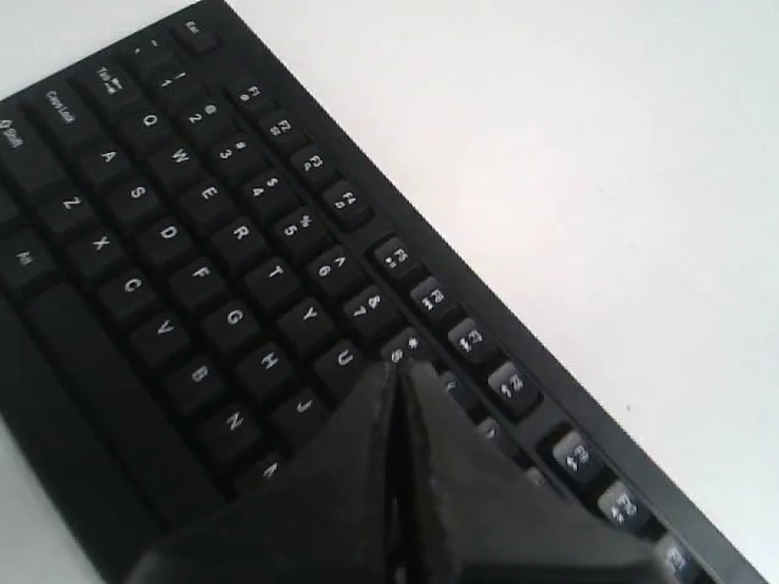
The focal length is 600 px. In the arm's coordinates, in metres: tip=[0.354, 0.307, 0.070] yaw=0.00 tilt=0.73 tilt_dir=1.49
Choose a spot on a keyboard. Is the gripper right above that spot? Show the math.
Keyboard: pixel (212, 260)
Spot straight below the gripper: (373, 457)
Gap right in the image ≈ -0.055 m
Gap up in the image ≈ 0.062 m
Image right, in the arm's axes = (cos(yaw), sin(yaw)) = (cos(0.00), sin(0.00)) = (1.000, 0.000)
Image up, in the arm's axes = (-sin(yaw), cos(yaw)) = (0.000, 1.000)
Move = gap right * image right + gap up * image up = -0.055 * (1.000, 0.000) + 0.062 * (0.000, 1.000) = (-0.055, 0.062) m
New position = tip + move = (0.354, 0.307) + (-0.055, 0.062) = (0.299, 0.369) m
Length of the move = sqrt((-0.055)^2 + 0.062^2) = 0.083 m
Lined up (within 0.02 m)? 0.083 >= 0.02, so no
